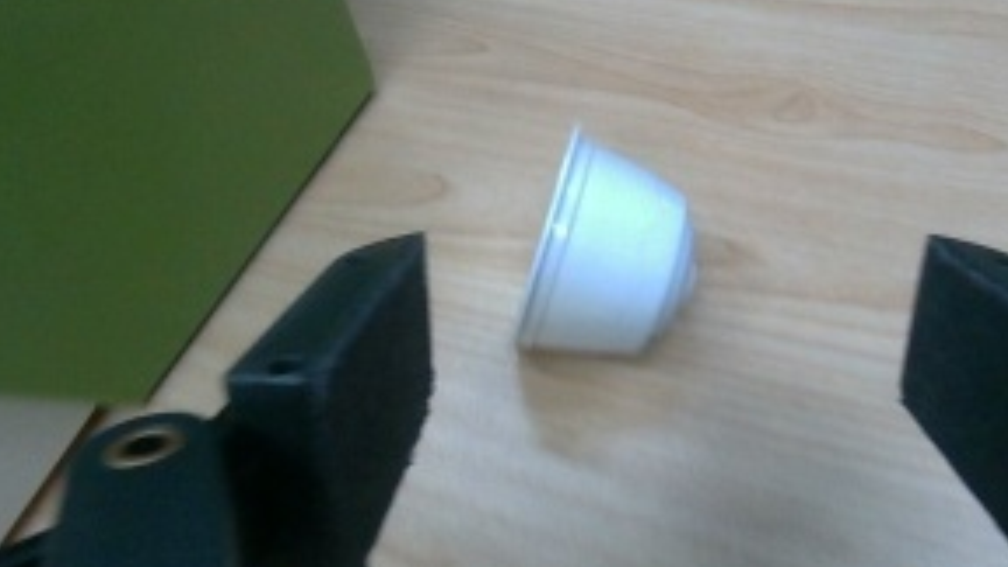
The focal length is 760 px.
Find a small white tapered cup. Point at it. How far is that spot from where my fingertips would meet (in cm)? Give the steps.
Where the fingertips would meet: pixel (653, 299), depth ≈ 11.2 cm
Small white tapered cup: pixel (614, 278), depth ≈ 15.9 cm
Forward = object depth − fingertip depth = 15.9 − 11.2 = 4.7 cm
Right of the fingertips ≈ -0.5 cm
Down from the fingertips ≈ -0.2 cm
Total distance = √(forward² + right² + down²) = √(4.7² + (-0.5)² + (-0.2)²) = 4.7 cm
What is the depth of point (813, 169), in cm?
21.1
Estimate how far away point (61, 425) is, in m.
0.164
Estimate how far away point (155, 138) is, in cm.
16.6
